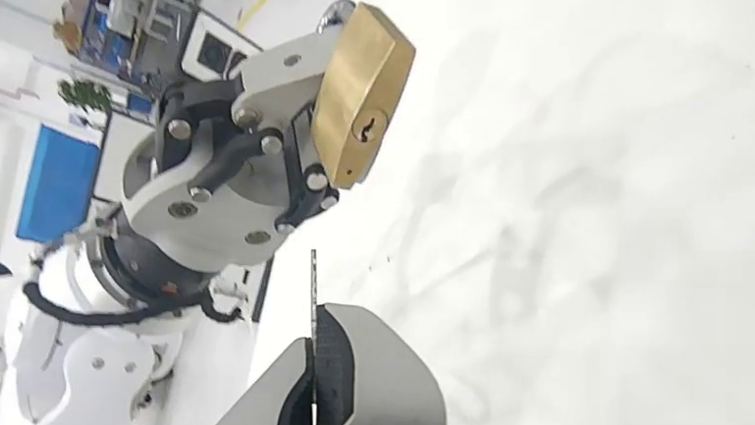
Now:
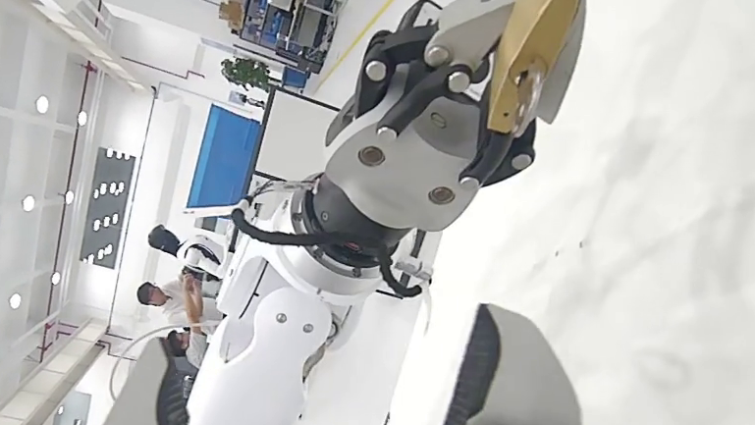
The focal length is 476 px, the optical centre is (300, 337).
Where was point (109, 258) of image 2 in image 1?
out of view
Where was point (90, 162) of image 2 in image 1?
out of view
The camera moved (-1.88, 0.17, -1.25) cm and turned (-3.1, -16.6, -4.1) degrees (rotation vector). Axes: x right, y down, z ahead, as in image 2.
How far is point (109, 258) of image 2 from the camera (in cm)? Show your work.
Same point in image 1: out of view, so can't triangulate
Depth: about 657.9 cm
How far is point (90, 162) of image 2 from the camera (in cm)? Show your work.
Same point in image 1: out of view, so can't triangulate
Depth: about 625.7 cm
